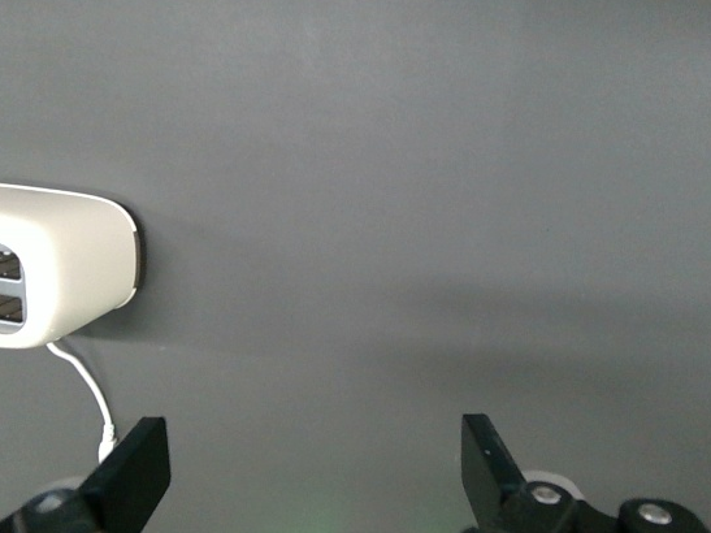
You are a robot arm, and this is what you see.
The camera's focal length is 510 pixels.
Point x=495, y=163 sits 21 inches from the camera.
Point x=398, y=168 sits 21 inches from the camera.
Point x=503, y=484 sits 5 inches from the camera.
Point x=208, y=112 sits 22 inches from the camera.
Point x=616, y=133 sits 20 inches from the camera.
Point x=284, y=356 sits 24 inches from the camera.
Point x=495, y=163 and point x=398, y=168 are 4 inches apart.
